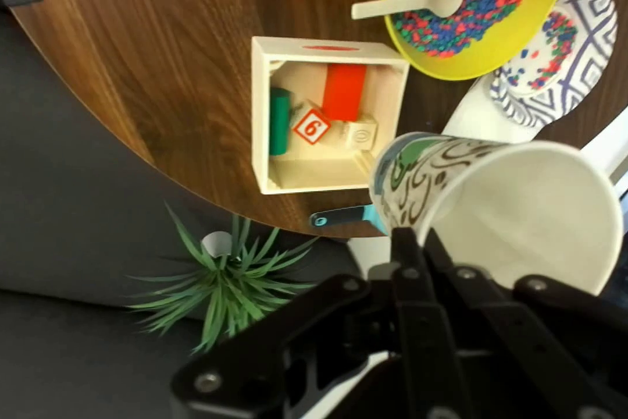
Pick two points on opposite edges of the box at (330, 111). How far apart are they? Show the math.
Physical size ≈ 14.0 cm
Edges: (330, 41), (330, 190)
Size in pixels = 190 - 41 = 149 px
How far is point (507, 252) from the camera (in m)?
0.214
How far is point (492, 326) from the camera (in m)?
0.096
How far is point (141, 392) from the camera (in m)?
1.183
